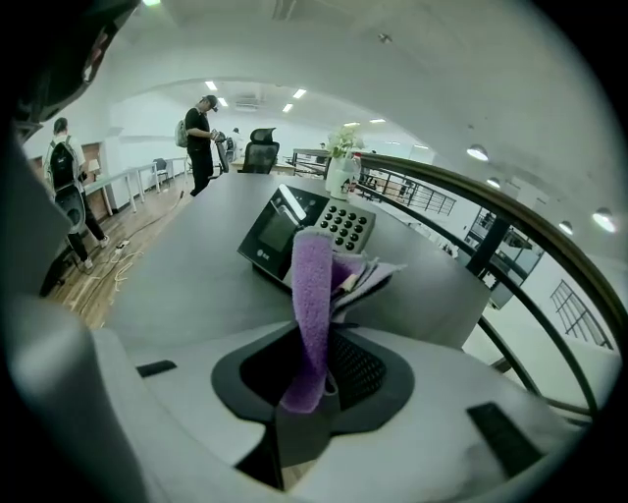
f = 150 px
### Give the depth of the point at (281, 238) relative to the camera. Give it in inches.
Approximately 7.6 inches

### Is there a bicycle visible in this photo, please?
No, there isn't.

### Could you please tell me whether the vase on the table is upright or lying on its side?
Upright

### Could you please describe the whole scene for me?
A gripper holds a purple cloth over a grey table, with a dark keypad device and a vase of pale flowers further back. Behind the table is a bright white room with people standing, desks and chairs, and a dark railing runs along the right side.

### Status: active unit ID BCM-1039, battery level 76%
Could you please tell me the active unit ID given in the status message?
The active unit ID is BCM-1039.

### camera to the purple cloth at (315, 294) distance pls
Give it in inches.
Approximately 3.9 inches

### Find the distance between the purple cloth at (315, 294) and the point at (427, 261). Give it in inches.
Approximately 15.2 inches

